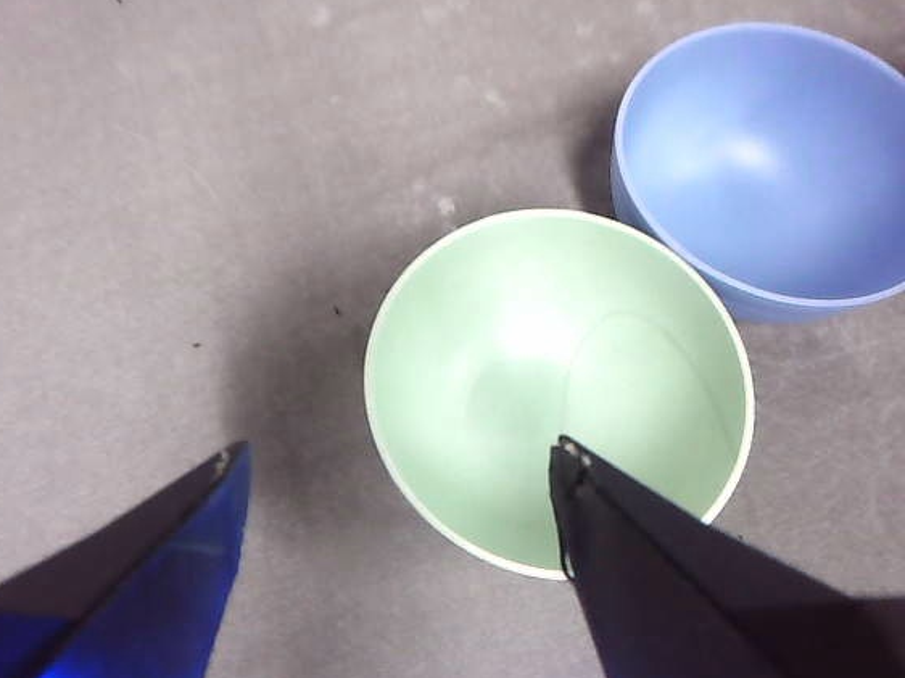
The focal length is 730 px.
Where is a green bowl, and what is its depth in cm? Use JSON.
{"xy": [559, 385], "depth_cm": 35.7}
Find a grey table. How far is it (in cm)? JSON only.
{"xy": [118, 171], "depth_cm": 42.2}
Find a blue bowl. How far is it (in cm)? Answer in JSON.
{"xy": [768, 171], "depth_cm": 39.2}
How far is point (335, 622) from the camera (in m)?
0.33
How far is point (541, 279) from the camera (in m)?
0.35
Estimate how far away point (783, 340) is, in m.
0.37
